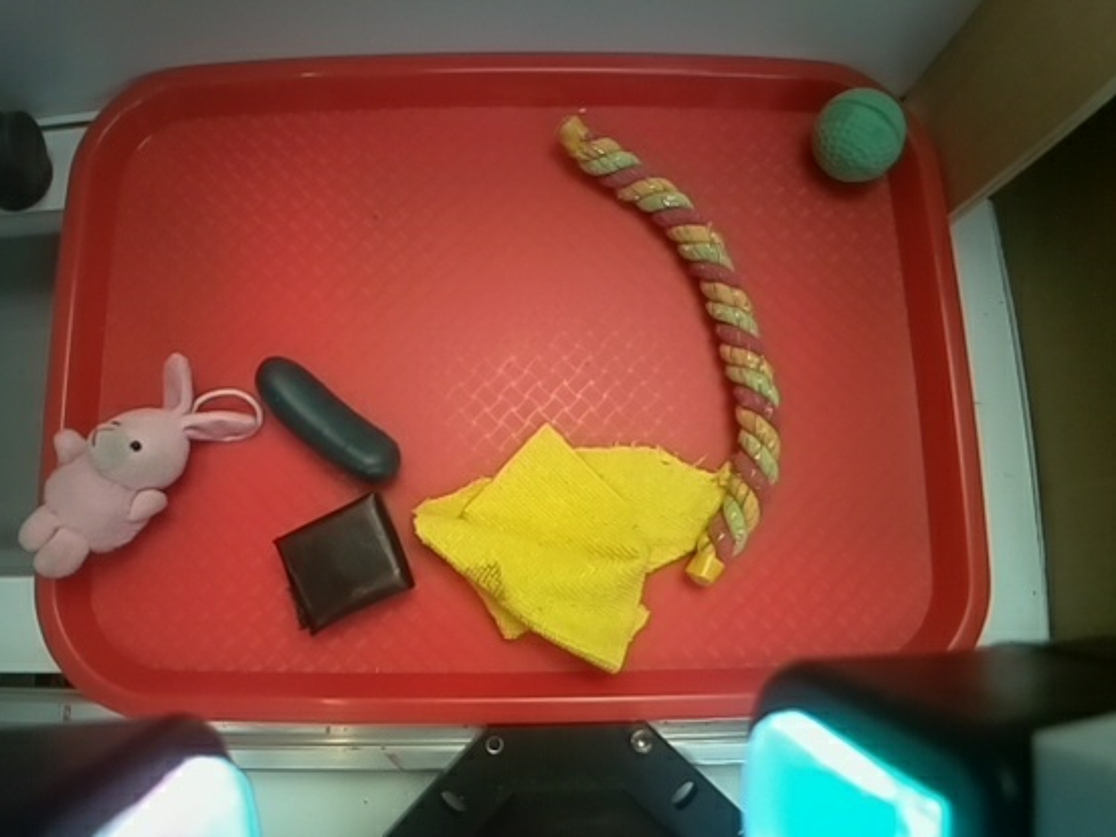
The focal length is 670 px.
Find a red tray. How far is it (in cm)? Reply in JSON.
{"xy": [379, 221], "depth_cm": 30.1}
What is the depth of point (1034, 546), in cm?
29.4
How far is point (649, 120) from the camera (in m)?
0.307
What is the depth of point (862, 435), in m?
0.295
